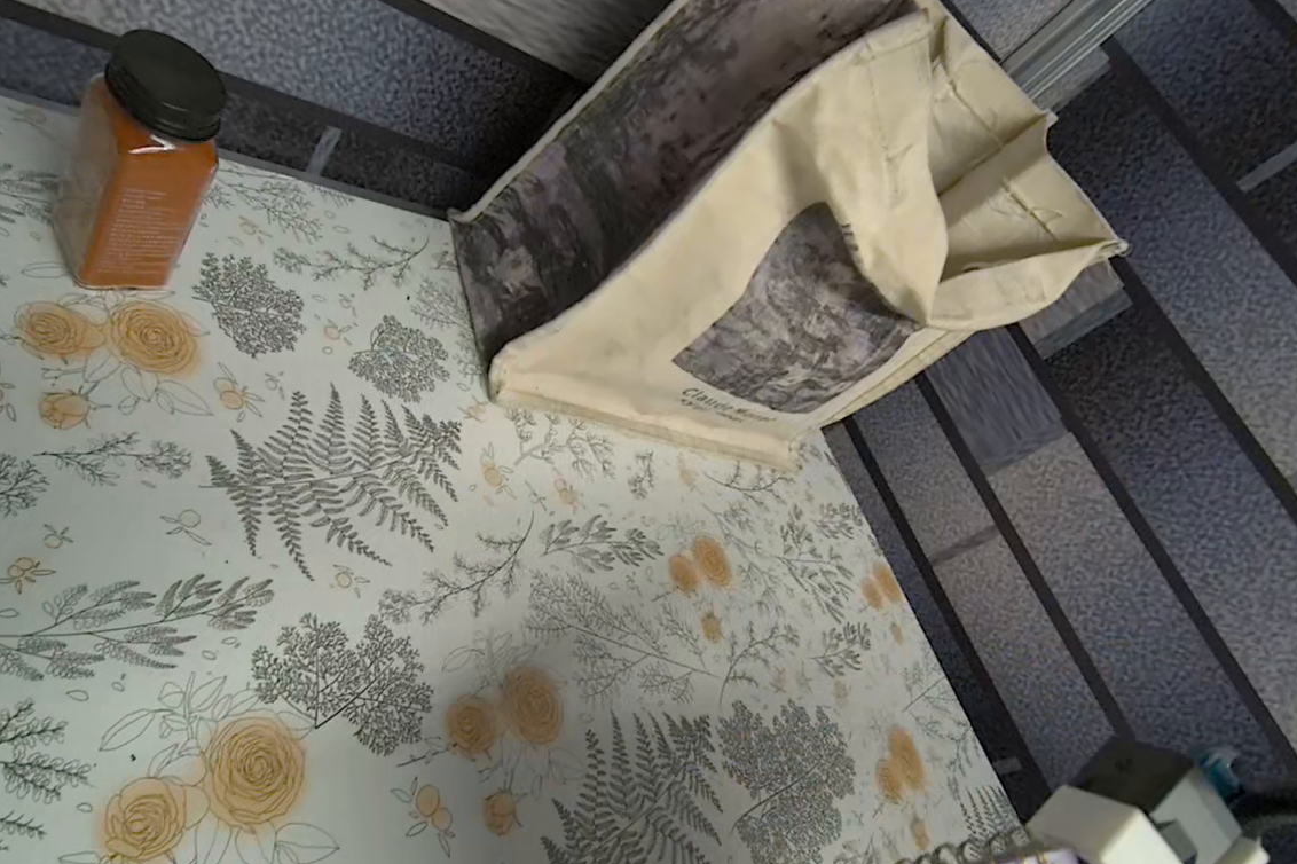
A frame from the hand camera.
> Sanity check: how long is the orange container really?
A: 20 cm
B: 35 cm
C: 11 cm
C
